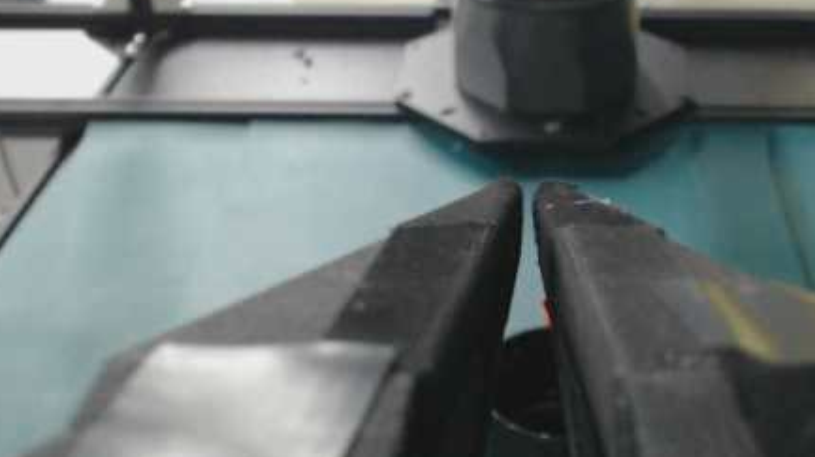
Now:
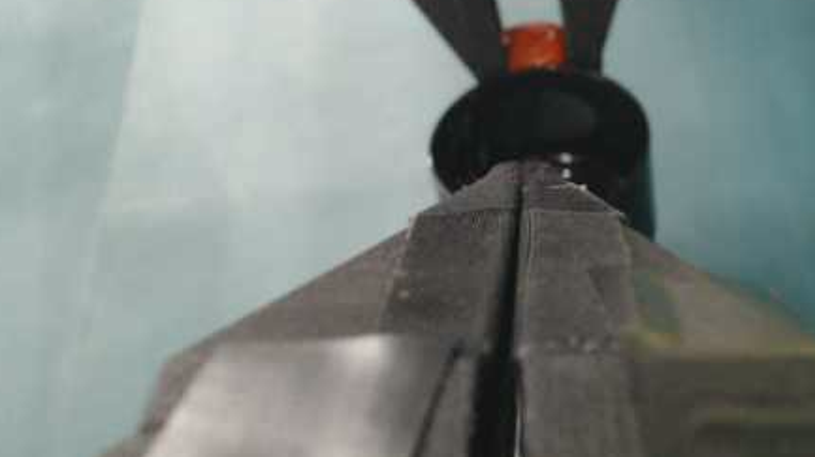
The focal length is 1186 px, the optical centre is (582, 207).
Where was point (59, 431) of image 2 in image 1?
out of view
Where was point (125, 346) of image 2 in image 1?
out of view
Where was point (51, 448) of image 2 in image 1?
out of view
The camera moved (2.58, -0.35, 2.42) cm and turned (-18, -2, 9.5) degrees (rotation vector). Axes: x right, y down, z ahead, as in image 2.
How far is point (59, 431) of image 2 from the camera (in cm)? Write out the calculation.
Match in image 1: out of view, so can't triangulate
Depth by eye ≈ 43.0 cm
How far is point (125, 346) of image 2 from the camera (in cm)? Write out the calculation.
Match in image 1: out of view, so can't triangulate
Depth by eye ≈ 45.2 cm
